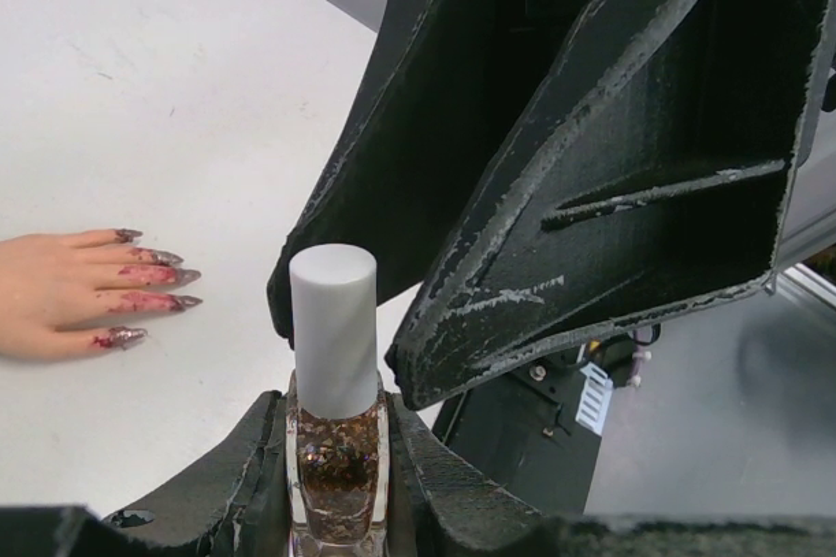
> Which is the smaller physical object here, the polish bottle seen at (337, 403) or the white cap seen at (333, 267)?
white cap
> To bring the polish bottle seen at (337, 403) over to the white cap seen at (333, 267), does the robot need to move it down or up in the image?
up
